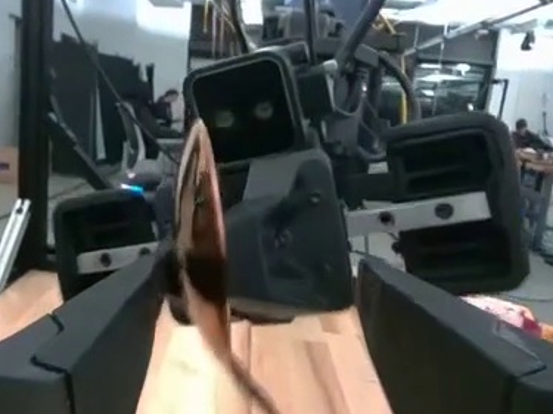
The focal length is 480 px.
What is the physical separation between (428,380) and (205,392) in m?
0.373

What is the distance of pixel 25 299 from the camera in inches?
21.02

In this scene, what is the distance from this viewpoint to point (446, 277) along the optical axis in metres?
0.188

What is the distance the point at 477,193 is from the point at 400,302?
113mm

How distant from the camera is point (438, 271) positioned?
0.624 ft

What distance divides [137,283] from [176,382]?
14.70 inches

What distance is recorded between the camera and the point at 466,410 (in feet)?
0.232

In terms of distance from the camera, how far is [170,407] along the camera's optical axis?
389 millimetres

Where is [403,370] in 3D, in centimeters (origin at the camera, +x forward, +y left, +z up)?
(8.8, -2.2, -2.9)

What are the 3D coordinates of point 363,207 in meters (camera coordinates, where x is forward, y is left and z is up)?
(0.197, -0.034, 0.000)

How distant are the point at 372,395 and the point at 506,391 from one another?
1.373ft

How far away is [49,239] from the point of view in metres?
0.641

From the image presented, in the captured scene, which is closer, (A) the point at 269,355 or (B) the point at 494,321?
(B) the point at 494,321

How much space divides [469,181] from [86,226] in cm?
16.9

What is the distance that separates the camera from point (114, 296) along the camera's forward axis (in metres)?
0.079

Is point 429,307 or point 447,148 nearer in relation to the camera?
point 429,307

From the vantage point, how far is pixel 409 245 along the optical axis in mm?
196

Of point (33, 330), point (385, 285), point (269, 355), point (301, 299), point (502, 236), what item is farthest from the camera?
point (269, 355)

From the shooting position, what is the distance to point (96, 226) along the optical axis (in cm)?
22.2

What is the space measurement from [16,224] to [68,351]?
2.013 ft

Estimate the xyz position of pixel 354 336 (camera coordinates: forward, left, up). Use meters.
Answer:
(0.559, -0.086, -0.147)

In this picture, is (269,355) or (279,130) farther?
(269,355)

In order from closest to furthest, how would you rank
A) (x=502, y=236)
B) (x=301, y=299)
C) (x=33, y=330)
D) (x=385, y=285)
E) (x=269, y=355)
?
(x=33, y=330) < (x=385, y=285) < (x=301, y=299) < (x=502, y=236) < (x=269, y=355)
